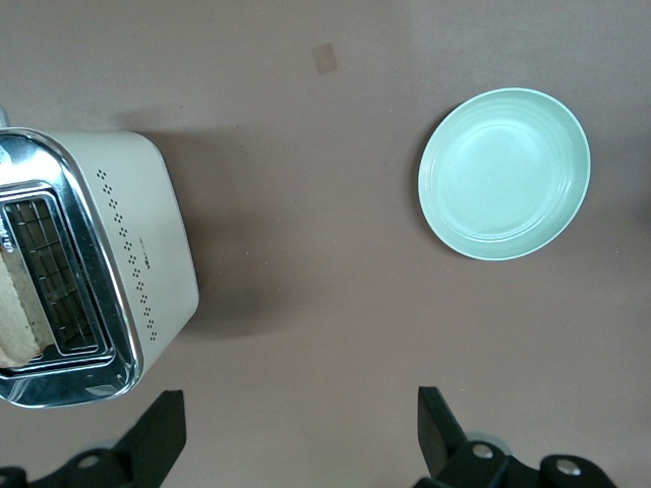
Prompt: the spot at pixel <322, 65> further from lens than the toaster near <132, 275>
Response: Yes

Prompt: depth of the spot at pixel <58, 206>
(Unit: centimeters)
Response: Approx. 31.1 cm

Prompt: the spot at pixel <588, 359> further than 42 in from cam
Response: No

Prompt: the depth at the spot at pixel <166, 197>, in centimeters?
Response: Approx. 45.0 cm

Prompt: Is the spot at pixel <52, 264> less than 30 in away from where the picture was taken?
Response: Yes

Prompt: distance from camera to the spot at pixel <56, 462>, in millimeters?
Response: Approx. 612 mm

